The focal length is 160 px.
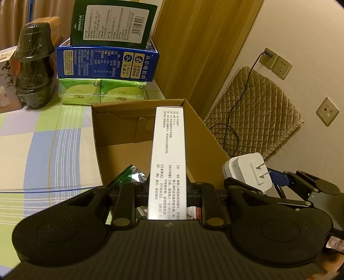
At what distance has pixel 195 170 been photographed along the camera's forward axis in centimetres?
36.1

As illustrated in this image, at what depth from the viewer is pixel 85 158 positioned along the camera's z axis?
1.065 ft

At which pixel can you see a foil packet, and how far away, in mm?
(131, 174), 279 mm

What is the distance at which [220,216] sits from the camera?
0.06m

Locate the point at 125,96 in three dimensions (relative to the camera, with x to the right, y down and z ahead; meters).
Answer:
(-0.121, -0.114, 0.431)

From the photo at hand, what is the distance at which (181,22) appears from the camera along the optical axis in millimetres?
506

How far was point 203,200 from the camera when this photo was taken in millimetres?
80

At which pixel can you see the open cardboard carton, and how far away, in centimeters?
(206, 137), 31.3 centimeters

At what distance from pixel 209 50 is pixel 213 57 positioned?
5.7 cm

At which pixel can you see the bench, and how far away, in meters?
(43, 146), 0.300 meters

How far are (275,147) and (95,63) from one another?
0.71 metres

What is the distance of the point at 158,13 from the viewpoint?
0.46 meters

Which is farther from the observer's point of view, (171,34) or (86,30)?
(171,34)

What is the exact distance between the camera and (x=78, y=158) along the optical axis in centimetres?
31.9

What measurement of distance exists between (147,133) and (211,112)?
58.1cm

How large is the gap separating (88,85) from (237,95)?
2.140ft

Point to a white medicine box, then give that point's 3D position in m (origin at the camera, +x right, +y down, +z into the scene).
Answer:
(168, 159), at (-0.001, 0.015, 0.109)

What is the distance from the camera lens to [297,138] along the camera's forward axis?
53.0cm

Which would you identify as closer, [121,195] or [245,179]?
[121,195]

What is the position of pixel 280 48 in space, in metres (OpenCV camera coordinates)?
(0.509, -0.407, 0.514)
